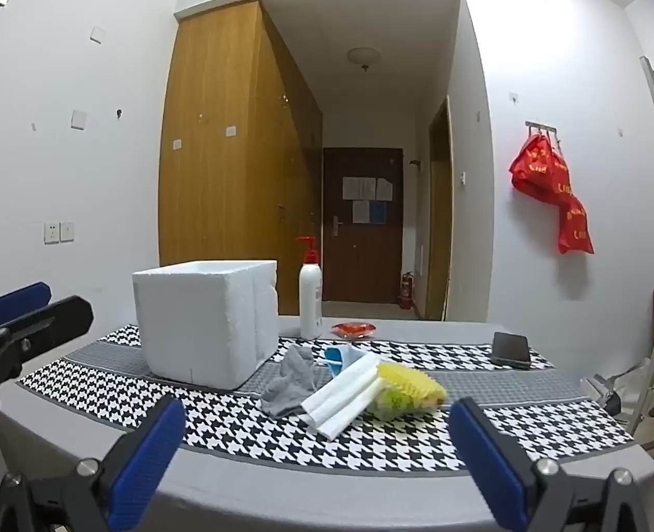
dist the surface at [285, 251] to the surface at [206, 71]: 1.5 meters
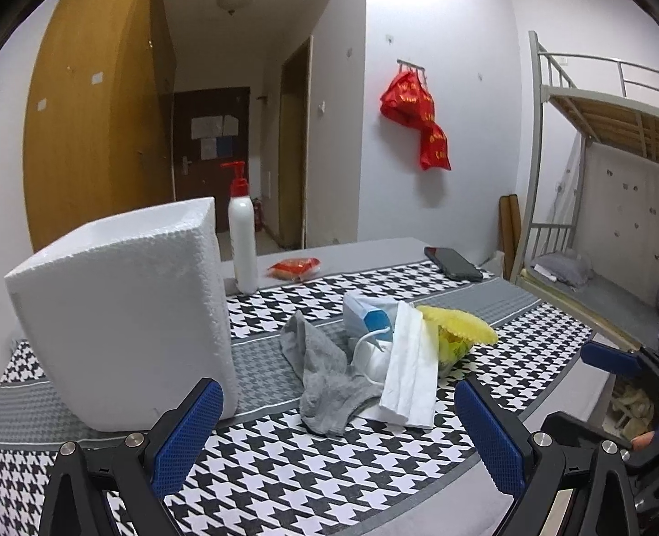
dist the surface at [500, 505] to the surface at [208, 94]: 4.2 meters
